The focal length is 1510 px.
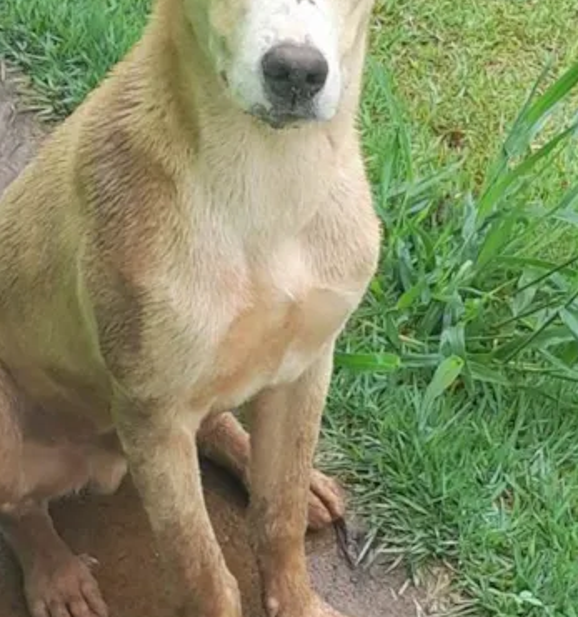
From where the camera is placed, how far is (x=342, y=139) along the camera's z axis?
106 inches

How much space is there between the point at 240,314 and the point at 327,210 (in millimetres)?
249

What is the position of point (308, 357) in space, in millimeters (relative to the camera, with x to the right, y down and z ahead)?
(37, 93, 2841)

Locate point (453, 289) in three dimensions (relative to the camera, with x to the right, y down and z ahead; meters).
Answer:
(0.40, -0.05, 3.73)

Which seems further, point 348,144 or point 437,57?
point 437,57

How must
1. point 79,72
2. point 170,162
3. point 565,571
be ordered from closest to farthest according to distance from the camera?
point 170,162 < point 565,571 < point 79,72

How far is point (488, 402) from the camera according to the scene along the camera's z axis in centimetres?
367

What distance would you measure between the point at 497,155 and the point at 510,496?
0.98m

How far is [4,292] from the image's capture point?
2996 mm

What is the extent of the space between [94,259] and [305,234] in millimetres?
378

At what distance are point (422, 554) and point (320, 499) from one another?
260 millimetres

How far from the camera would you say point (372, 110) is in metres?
4.33

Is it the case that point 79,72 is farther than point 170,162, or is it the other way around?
point 79,72

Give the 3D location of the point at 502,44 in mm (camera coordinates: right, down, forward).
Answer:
(648, -803, 4693)

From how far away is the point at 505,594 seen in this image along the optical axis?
329cm

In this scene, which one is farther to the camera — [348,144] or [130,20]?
[130,20]

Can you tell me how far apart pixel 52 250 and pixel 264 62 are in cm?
76

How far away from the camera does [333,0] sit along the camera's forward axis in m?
2.40

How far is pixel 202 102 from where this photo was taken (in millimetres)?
2549

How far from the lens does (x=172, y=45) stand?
8.55 ft

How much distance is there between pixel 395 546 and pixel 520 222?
916 mm

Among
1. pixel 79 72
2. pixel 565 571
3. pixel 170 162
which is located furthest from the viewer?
pixel 79 72

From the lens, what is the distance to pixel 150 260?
8.55 ft
